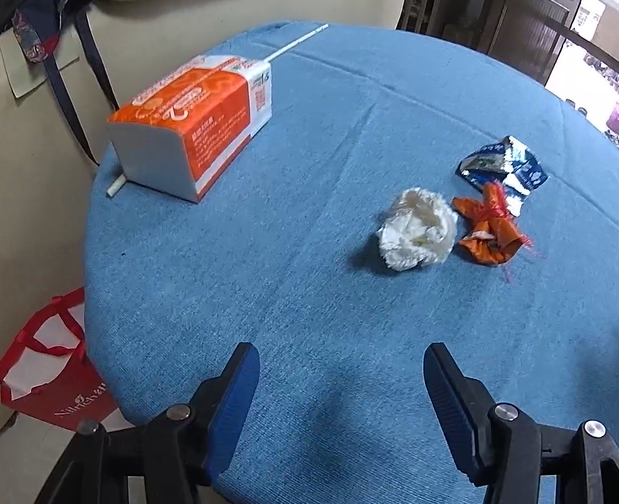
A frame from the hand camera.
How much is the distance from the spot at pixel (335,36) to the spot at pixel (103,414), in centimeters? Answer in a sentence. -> As the crow flies, the spot at pixel (335,36) to the spot at pixel (103,414) is 98.2 centimeters.
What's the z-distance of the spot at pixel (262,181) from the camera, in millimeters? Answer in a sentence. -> Measured from the camera, the spot at pixel (262,181) is 269 millimeters away.
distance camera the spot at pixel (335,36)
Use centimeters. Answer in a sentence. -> From the viewpoint of this photo, the spot at pixel (335,36) is 53.0 centimeters away.
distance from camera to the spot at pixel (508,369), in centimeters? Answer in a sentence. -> The z-distance from the camera to the spot at pixel (508,369) is 17.8 centimeters.
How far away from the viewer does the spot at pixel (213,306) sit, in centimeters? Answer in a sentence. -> Measured from the camera, the spot at pixel (213,306) is 20.0 centimeters away.
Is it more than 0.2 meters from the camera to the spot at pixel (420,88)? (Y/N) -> Y
